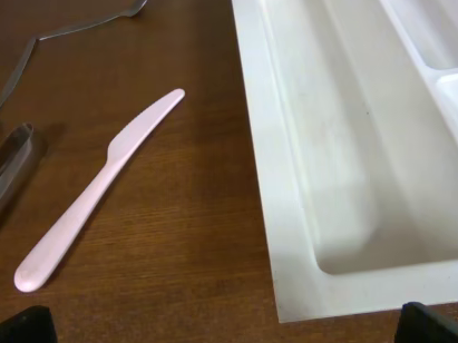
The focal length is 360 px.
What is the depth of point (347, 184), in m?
0.215
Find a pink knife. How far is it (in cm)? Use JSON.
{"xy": [32, 273], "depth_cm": 21.4}
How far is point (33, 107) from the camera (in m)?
0.301
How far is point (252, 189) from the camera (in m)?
0.225
